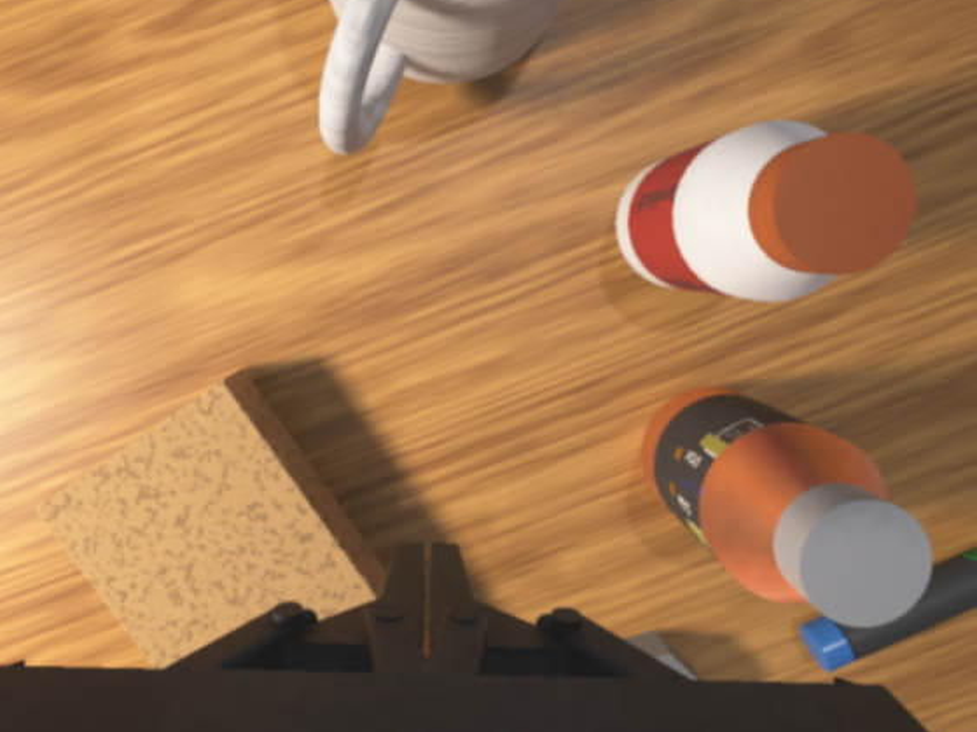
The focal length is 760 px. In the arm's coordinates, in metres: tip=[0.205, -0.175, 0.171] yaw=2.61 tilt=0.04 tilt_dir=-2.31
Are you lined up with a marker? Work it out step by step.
Marker: at (930, 610)
Going straight down, the gripper lands at: (426, 423)
Offset right in the picture ≈ 0.171 m
Offset up in the picture ≈ -0.057 m
Picture right, in the arm's axes = (cos(yaw), sin(yaw)) = (cos(2.61), sin(2.61)) = (-0.862, 0.507)
Picture up, in the arm's axes = (-sin(yaw), cos(yaw)) = (-0.507, -0.862)
Move = offset right × picture right + offset up × picture up = 0.171 × (-0.862, 0.507) + (-0.057) × (-0.507, -0.862) = (-0.119, 0.136) m
Target = tip + move = (0.205, -0.175) + (-0.119, 0.136) = (0.086, -0.039) m
Distance to move = √((-0.119)² + 0.136²) = 0.181 m
Lined up (within 0.02 m)? 0.181 ≥ 0.02, so no
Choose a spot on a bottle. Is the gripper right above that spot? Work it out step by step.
Bottle: at (785, 507)
Going straight down, the gripper lands at: (426, 423)
Offset right in the picture ≈ 0.087 m
Offset up in the picture ≈ -0.001 m
Picture right, in the arm's axes = (cos(yaw), sin(yaw)) = (cos(2.61), sin(2.61)) = (-0.862, 0.507)
Picture up, in the arm's axes = (-sin(yaw), cos(yaw)) = (-0.507, -0.862)
Move = offset right × picture right + offset up × picture up = 0.087 × (-0.862, 0.507) + (-0.001) × (-0.507, -0.862) = (-0.074, 0.045) m
Target = tip + move = (0.205, -0.175) + (-0.074, 0.045) = (0.131, -0.130) m
Distance to move = √((-0.074)² + 0.045²) = 0.087 m
Lined up (within 0.02 m)? 0.087 ≥ 0.02, so no
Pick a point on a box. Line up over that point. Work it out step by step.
Box: at (212, 526)
Going straight down, the gripper lands at: (426, 423)
Offset right in the picture ≈ -0.070 m
Offset up in the picture ≈ -0.029 m
Picture right, in the arm's axes = (cos(yaw), sin(yaw)) = (cos(2.61), sin(2.61)) = (-0.862, 0.507)
Picture up, in the arm's axes = (-sin(yaw), cos(yaw)) = (-0.507, -0.862)
Move = offset right × picture right + offset up × picture up = -0.070 × (-0.862, 0.507) + (-0.029) × (-0.507, -0.862) = (0.075, -0.010) m
Target = tip + move = (0.205, -0.175) + (0.075, -0.010) = (0.280, -0.185) m
Distance to move = √(0.075² + (-0.010)²) = 0.076 m
Already lined up (within 0.02 m)? 0.076 ≥ 0.02, so no
